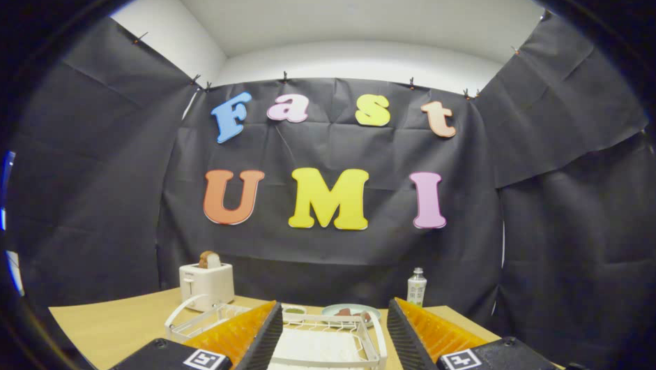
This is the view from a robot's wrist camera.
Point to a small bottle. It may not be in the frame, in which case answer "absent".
column 417, row 287
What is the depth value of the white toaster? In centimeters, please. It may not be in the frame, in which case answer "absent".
Close to 54.6 cm.
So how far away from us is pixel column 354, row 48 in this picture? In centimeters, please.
Estimated at 147.5 cm.
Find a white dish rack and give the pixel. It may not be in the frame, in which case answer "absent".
column 331, row 350
